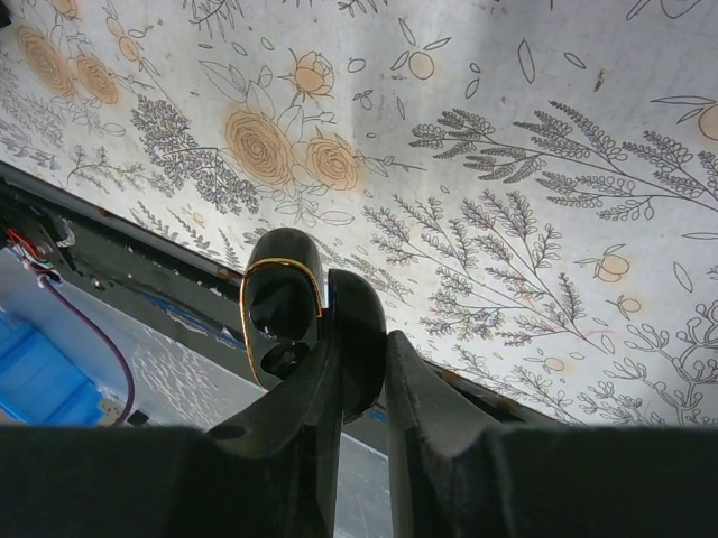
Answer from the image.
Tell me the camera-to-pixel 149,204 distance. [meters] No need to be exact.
0.32m
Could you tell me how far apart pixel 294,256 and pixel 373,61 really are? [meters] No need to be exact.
0.08m
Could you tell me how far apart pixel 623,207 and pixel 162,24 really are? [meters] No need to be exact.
0.20m
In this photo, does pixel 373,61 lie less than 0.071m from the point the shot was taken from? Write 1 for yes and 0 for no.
0
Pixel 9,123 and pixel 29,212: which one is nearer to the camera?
Pixel 9,123
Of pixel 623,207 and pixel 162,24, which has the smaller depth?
Pixel 623,207
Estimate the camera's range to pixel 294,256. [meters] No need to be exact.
0.14m
